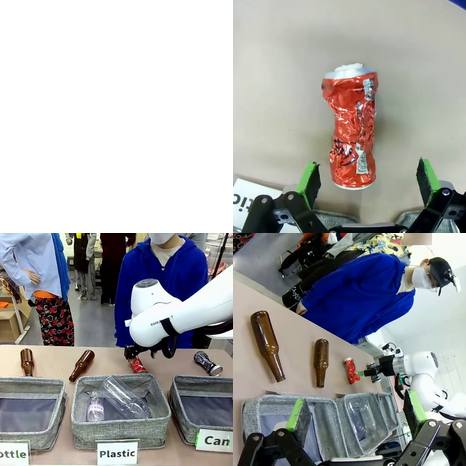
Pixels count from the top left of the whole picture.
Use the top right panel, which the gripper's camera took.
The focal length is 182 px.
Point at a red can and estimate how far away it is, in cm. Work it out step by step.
Position in the image: (351, 128)
Opposite edges: (349, 64), (349, 189)
Span in pixels = 189 − 64 = 125 px
True span ≈ 12.8 cm
Distance from the camera = focal length × true span / span in pixels = 182 × 12.8 / 125 = 18.6 cm
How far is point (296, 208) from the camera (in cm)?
8.5
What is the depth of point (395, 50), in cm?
20.5
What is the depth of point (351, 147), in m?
0.182
